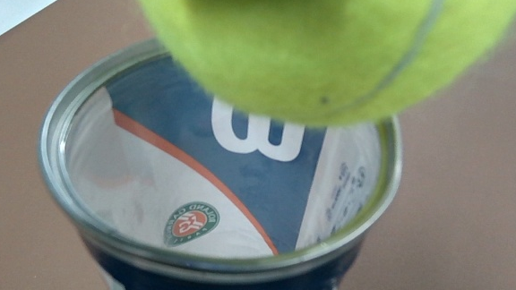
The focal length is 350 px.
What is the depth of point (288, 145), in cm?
13.6
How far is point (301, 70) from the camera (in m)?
0.06
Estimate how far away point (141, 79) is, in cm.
12.0
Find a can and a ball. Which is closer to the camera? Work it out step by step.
Can: at (223, 219), depth ≈ 17.2 cm
Ball: at (346, 51), depth ≈ 5.7 cm
Comparison: 5.7 < 17.2
Answer: ball
